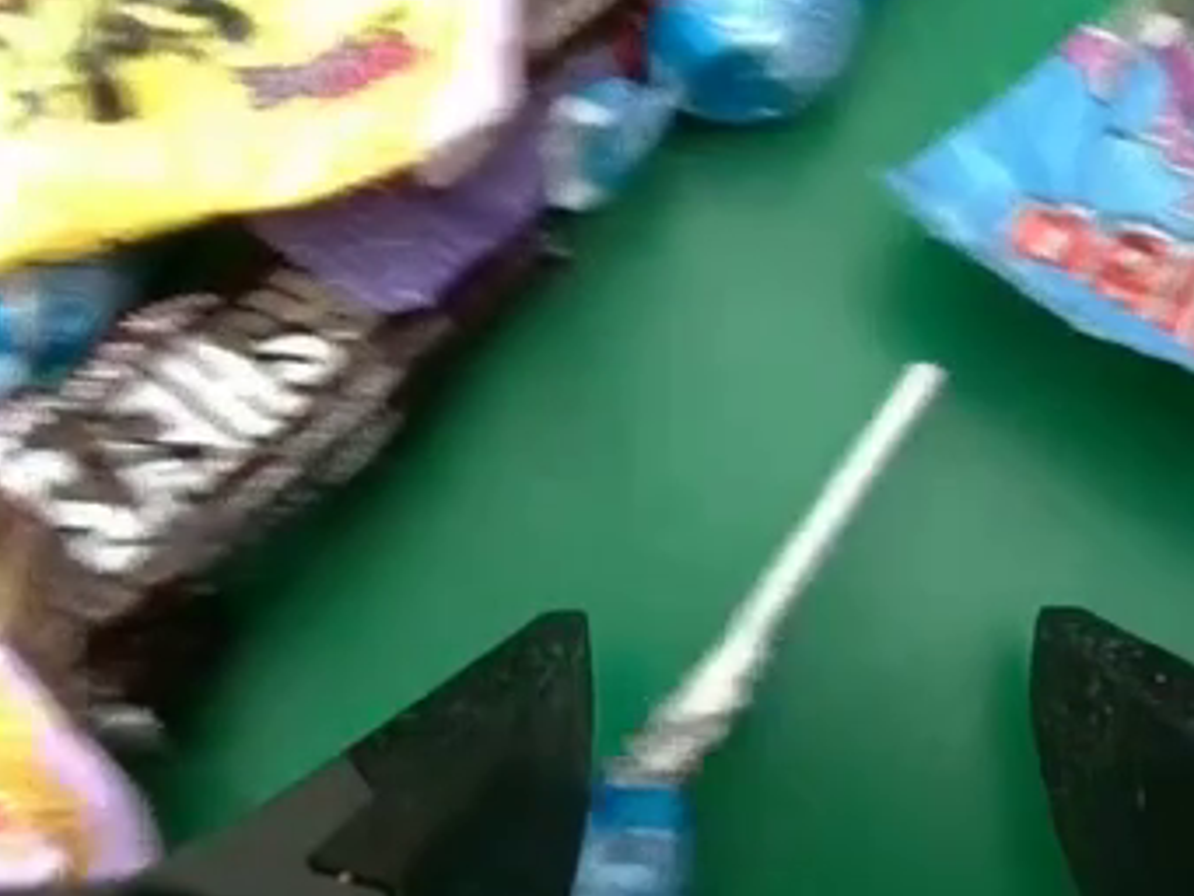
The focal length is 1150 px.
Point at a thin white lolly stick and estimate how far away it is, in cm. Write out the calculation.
Position in the image: (691, 719)
Edge pixels: (651, 775), (945, 374)
Size in pixels = √((945 − 651)² + (775 − 374)²) = 497 px
Real size ≈ 5.3 cm
Depth = focal length × real size ÷ size in pixels = 1150 × 5.3 ÷ 497 = 12.3 cm
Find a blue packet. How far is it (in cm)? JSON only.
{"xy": [1136, 187], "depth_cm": 11.9}
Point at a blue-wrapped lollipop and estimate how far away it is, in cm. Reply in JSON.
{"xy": [761, 12], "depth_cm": 12.0}
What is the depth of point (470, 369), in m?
0.131
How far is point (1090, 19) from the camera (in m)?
0.136
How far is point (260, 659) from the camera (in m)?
0.124
